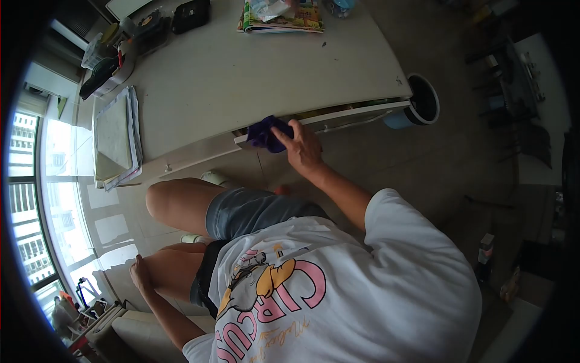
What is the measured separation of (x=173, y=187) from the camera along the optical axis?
1.271 feet

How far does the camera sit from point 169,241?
770mm

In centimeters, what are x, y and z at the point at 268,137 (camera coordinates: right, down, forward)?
(-5.9, -9.0, 44.2)

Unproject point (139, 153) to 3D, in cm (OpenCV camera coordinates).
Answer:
(-43.2, -6.2, 38.8)

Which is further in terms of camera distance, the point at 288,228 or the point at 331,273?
the point at 288,228

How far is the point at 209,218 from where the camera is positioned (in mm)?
371

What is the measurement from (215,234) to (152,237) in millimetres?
739

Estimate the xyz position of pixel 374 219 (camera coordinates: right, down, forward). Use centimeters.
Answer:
(14.6, 7.9, 30.8)

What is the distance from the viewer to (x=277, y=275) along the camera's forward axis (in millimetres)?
201

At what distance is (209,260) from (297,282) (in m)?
0.254

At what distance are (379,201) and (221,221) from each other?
0.316 m

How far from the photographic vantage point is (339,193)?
1.294ft

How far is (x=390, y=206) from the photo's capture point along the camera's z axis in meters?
0.280

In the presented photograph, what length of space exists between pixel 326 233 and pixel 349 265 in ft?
0.547

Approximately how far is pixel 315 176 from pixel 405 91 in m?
0.433

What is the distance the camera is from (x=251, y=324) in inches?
6.87

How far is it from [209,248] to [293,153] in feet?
0.962

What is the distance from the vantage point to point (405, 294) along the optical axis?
0.377 feet

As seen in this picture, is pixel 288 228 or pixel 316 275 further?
pixel 288 228

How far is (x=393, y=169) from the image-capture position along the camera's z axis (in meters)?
0.933
